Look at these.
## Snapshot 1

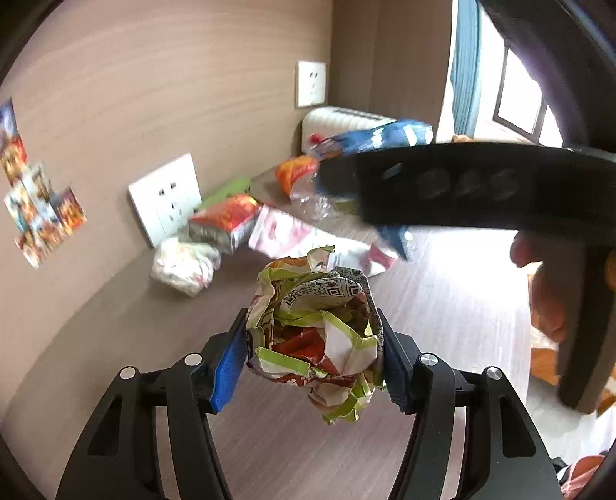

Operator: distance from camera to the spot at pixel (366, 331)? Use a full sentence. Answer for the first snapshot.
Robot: From where the picture was taken, the spot at pixel (366, 331) is about 3.3 in away.
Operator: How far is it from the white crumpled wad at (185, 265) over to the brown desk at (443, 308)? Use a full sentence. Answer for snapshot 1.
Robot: In the real scene, the white crumpled wad at (185, 265) and the brown desk at (443, 308) are separated by 9.4 in, point to point.
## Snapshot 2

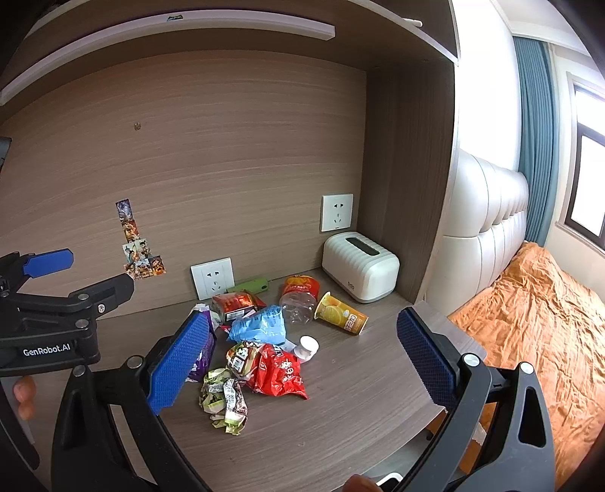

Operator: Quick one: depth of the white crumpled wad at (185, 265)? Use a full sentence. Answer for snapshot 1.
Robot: From the lens, the white crumpled wad at (185, 265) is about 7.4 in away.
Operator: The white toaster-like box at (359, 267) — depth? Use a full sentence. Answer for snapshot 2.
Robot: The white toaster-like box at (359, 267) appears at a camera distance of 17.0 in.
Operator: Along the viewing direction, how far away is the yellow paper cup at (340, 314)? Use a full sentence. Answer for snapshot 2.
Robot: Seen from the camera, the yellow paper cup at (340, 314) lies at a depth of 14.9 in.
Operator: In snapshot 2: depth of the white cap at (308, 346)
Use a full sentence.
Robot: The picture puts the white cap at (308, 346) at a depth of 12.3 in.
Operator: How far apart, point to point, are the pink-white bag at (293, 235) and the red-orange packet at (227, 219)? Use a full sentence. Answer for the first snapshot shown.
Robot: As the crow flies, the pink-white bag at (293, 235) to the red-orange packet at (227, 219) is 2.5 in.
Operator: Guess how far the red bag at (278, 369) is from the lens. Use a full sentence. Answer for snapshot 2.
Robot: The camera sees the red bag at (278, 369) at a depth of 10.3 in.
